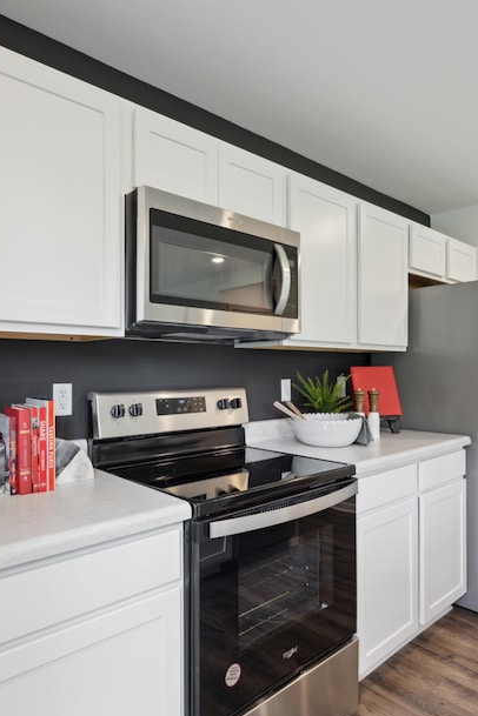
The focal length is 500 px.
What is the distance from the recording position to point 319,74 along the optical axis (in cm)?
210

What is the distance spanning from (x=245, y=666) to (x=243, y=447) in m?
0.99

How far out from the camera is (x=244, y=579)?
1403 millimetres

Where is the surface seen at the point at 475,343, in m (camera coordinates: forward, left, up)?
(2.76, -1.23, 0.07)

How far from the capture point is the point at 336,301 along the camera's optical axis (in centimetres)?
245

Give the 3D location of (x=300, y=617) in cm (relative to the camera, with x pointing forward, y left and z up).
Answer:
(160, -20, -84)

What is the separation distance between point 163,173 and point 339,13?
783mm

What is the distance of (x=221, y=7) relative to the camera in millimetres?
1699

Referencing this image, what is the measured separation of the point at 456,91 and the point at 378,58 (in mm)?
478

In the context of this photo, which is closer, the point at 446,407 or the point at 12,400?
the point at 12,400

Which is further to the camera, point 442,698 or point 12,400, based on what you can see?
point 442,698

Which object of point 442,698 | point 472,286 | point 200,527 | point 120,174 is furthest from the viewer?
point 472,286

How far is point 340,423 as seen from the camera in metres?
2.23

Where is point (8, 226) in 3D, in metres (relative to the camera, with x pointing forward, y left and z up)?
(1.34, 0.63, 0.36)

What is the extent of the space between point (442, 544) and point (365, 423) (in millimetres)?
714

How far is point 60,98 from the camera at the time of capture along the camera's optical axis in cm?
146

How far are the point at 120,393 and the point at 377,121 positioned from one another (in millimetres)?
1781

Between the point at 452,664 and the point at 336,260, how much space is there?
1877 millimetres

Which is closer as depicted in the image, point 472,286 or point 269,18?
point 269,18

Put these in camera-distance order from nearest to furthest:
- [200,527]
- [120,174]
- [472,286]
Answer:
[200,527] < [120,174] < [472,286]

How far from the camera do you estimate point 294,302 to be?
2.04m

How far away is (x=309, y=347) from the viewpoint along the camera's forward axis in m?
2.34

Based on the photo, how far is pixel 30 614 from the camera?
99 cm
